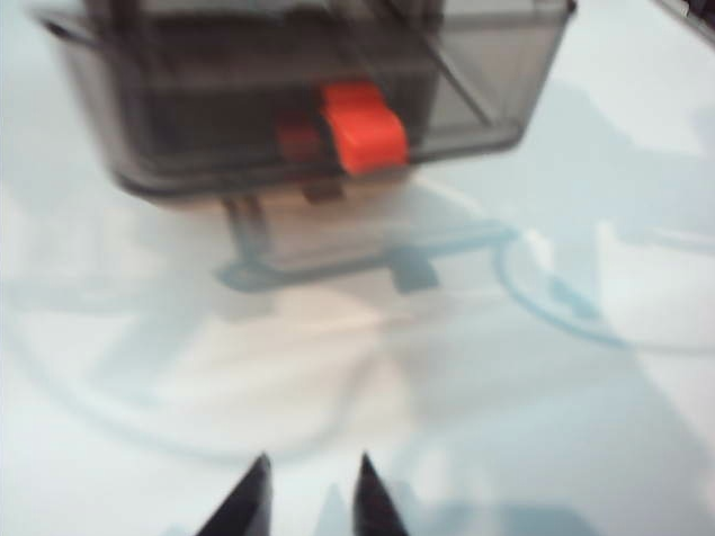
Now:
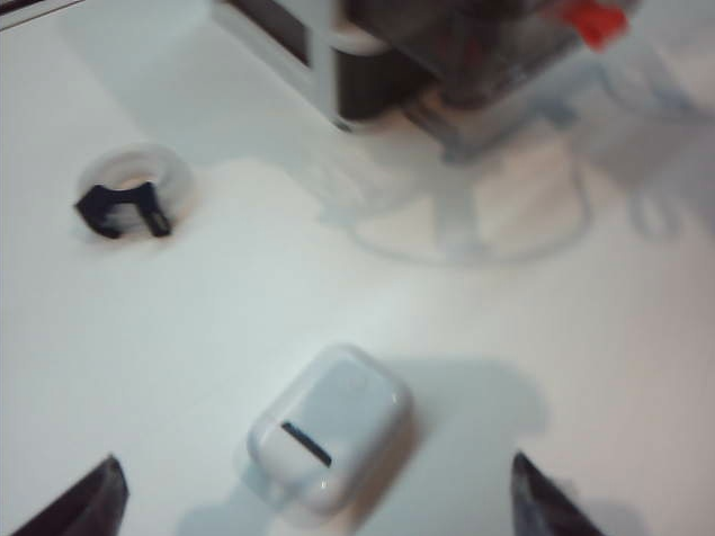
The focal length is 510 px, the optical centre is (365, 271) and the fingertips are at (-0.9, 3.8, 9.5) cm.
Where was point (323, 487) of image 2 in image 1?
out of view
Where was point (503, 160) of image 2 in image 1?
[284, 303]
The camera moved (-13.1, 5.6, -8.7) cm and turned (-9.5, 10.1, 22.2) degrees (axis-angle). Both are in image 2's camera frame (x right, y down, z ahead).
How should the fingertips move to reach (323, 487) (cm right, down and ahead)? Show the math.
Match in image 1: out of view, so can't triangulate
Estimated depth: about 16.2 cm
Right of the camera = (x - centre x) * depth / focal length = (323 - 365) * 16.2 / 510 = -1.3 cm
Down from the camera = (y - centre y) * depth / focal length = (487 - 271) * 16.2 / 510 = 6.9 cm
Offset = (right, down, depth) - fingertips = (-1.3, 6.9, 16.2) - (-0.9, 3.8, 9.5) = (-0.4, 3.1, 6.7) cm
Between the fingers? no
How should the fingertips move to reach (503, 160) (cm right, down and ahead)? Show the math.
Match in image 1: (284, 303)
Lens distortion: small
With the camera's turn undone = (284, 303) rotated by (9.5, -10.1, -22.2) degrees = (193, 267)
Shift in x = 193 - 503 = -310 px
Pixels from centre = 193 - 365 = -172 px
Depth = (focal length * move right - pixels from centre * move ahead) / shift = (510 * (-13.1) - (-172) * (-8.7)) / (-310) = (-6681 - 1496.4) / (-310) = -8177.4 / (-310) = 26.4 cm
Right of the camera = (x - centre x) * depth / focal length = (503 - 365) * 26.4 / 510 = 7.1 cm
Down from the camera = (y - centre y) * depth / focal length = (160 - 271) * 26.4 / 510 = -5.7 cm
Offset = (right, down, depth) - fingertips = (7.1, -5.7, 26.4) - (-0.9, 3.8, 9.5) = (8.0, -9.5, 16.9) cm
Between the fingers? no
